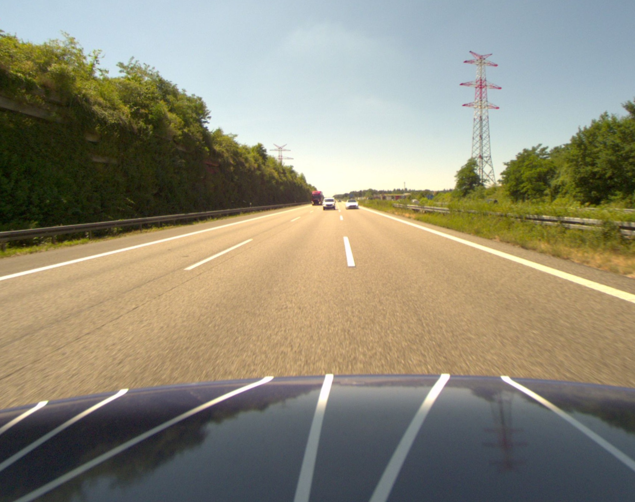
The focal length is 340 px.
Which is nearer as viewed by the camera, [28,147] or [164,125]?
[28,147]

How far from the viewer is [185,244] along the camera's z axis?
13.9m

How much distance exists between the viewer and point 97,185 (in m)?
19.9

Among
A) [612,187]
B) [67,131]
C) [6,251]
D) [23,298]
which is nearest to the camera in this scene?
[23,298]

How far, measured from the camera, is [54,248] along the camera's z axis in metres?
13.2

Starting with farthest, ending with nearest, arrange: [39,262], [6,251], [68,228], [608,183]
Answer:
[608,183], [68,228], [6,251], [39,262]

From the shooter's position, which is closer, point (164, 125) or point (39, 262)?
point (39, 262)

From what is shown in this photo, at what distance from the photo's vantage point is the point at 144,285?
289 inches

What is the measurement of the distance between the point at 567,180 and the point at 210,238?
48683 mm

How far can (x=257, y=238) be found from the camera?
595 inches

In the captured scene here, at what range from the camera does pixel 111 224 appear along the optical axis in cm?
1666

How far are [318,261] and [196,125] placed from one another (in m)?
33.3

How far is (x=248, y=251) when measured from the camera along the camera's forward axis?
445 inches

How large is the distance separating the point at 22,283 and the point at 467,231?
46.8 feet

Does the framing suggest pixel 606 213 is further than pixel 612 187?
No

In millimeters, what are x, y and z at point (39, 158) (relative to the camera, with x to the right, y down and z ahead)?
(-13242, -4446, 16389)

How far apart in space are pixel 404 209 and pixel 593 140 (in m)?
26.5

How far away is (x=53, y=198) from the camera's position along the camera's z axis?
16.3 m

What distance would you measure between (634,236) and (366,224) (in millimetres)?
13535

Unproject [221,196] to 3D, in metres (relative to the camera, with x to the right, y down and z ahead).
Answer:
(-11.15, -6.58, 40.11)

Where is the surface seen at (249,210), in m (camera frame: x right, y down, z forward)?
(-8.49, -5.27, 43.48)

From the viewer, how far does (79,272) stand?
9058 mm

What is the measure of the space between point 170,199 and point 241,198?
1976 cm
